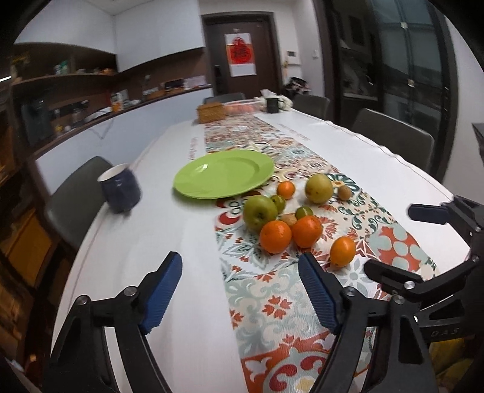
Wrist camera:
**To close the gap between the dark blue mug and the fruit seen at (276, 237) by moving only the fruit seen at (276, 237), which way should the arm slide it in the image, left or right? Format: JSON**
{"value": "left"}

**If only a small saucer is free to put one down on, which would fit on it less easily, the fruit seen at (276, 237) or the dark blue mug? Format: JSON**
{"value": "the dark blue mug"}

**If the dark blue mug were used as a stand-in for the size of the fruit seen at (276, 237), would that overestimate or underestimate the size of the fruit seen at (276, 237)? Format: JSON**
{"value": "overestimate"}

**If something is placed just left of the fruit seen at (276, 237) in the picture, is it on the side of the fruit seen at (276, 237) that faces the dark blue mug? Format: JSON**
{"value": "yes"}

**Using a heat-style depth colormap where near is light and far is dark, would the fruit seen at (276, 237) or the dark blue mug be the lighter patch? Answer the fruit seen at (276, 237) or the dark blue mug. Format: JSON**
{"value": "the fruit"}

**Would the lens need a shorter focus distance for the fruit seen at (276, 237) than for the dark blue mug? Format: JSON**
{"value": "yes"}

